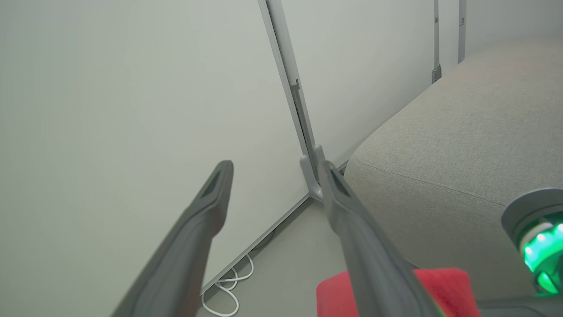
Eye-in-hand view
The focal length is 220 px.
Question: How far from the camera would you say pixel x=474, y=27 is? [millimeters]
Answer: 1058 millimeters

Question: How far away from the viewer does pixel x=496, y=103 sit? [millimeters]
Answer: 471 millimeters

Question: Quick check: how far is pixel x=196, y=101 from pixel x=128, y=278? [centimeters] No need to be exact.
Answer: 47 centimeters

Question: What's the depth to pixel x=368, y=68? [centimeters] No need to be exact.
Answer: 92 centimeters

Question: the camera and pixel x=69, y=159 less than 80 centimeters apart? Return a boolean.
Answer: true

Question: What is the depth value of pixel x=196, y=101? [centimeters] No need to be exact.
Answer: 54 centimeters

